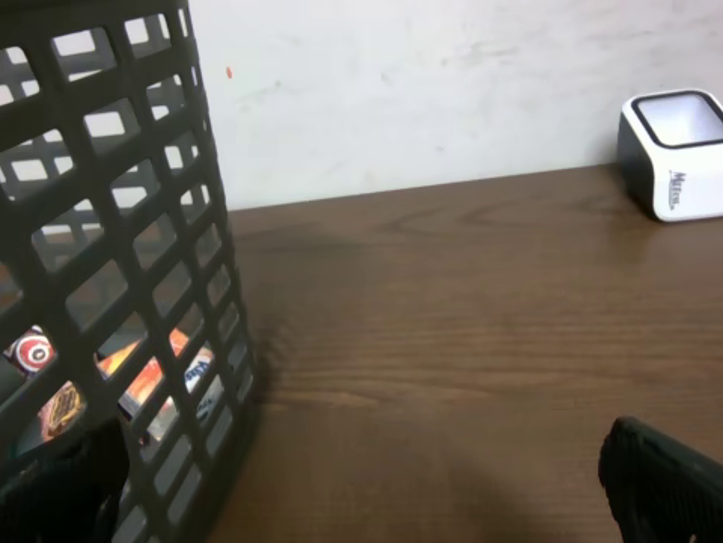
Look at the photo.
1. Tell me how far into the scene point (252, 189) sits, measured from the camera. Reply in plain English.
Point (252, 189) sits about 625 mm away.
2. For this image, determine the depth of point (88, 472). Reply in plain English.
Estimated at 87 mm.
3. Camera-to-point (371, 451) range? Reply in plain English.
287 mm.
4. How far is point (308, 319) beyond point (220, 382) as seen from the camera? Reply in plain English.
Close to 144 mm.
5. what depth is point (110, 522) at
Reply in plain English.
It's 97 mm away.
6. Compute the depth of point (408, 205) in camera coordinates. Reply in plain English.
564 mm, roughly.
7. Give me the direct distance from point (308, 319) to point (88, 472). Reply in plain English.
Around 322 mm, point to point.
